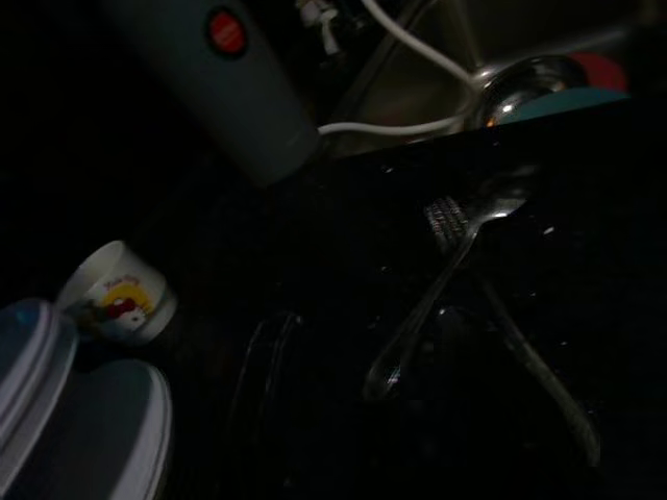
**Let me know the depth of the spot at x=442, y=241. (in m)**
I'd say 0.273 m.

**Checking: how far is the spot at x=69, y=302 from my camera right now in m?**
Around 0.374 m.

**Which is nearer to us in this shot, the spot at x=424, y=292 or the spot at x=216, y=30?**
Looks like the spot at x=424, y=292.

